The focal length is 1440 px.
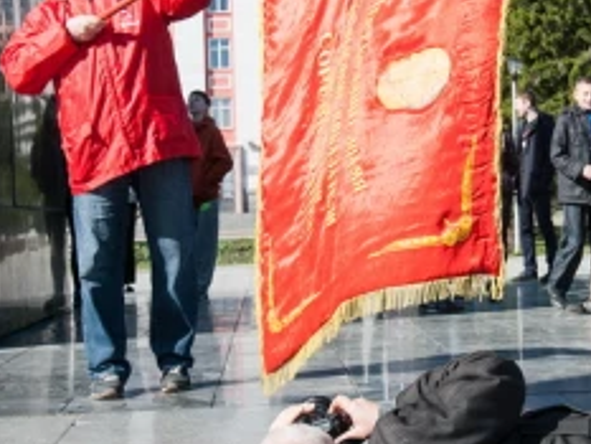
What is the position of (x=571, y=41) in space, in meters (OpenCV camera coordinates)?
(8.16, -5.33, 41.99)

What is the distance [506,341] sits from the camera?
28.6ft

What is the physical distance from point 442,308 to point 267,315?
6.34 m

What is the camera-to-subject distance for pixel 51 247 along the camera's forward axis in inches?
438

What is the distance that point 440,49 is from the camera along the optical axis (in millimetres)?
5081

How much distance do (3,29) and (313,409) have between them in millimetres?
6130

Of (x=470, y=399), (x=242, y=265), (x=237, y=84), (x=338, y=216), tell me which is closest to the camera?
(x=470, y=399)

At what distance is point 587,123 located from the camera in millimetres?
11336

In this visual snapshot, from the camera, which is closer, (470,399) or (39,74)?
(470,399)

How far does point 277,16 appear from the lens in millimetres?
5510

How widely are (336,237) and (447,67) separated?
0.75m

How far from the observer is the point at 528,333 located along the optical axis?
30.1ft

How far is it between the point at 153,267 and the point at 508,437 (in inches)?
121

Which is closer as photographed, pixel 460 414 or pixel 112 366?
pixel 460 414

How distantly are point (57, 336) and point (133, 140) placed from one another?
354 centimetres

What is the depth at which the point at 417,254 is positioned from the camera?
5.07 metres

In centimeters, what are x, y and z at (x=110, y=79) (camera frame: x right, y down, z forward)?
(-79, -61, 629)

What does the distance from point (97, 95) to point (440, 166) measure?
1.89 metres

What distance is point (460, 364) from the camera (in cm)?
393

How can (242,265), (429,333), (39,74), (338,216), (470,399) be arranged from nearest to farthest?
(470,399)
(338,216)
(39,74)
(429,333)
(242,265)

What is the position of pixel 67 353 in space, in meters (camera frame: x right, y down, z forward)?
(-1.29, 0.75, 8.46)

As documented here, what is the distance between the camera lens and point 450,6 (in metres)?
5.08
